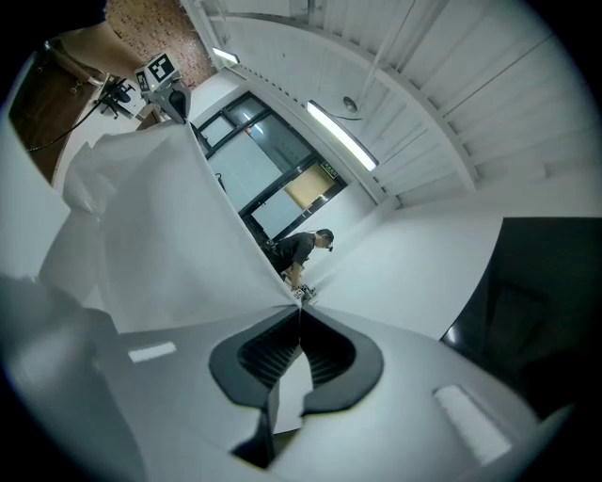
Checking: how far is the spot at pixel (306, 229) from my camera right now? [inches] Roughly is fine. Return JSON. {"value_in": 93}
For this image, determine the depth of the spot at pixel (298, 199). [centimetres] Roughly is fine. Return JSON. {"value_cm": 268}
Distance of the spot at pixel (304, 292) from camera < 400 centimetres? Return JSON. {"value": true}
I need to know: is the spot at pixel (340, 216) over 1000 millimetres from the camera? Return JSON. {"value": true}
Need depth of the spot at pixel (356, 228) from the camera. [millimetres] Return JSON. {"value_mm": 2061}
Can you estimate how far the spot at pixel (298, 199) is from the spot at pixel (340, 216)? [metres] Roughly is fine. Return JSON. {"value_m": 0.87}
